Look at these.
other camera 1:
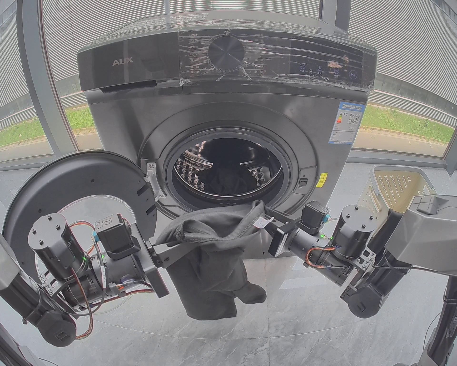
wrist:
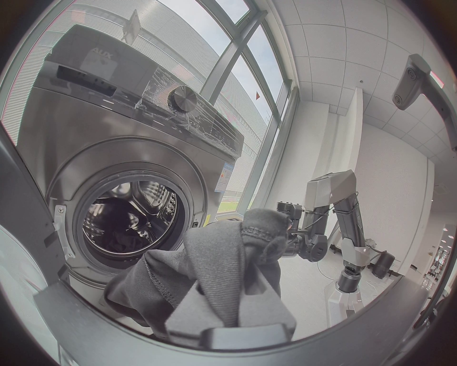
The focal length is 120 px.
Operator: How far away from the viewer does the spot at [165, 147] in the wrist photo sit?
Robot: 0.25 m
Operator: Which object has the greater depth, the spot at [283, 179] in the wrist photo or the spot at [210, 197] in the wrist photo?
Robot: the spot at [283, 179] in the wrist photo
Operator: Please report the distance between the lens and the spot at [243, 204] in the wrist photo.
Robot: 2.22 m
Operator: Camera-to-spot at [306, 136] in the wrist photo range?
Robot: 2.12 m
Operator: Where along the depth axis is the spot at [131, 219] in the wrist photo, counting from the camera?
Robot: 0.50 m
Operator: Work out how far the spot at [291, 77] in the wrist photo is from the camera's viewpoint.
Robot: 1.79 m
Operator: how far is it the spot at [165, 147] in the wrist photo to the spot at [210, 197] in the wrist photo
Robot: 0.24 m
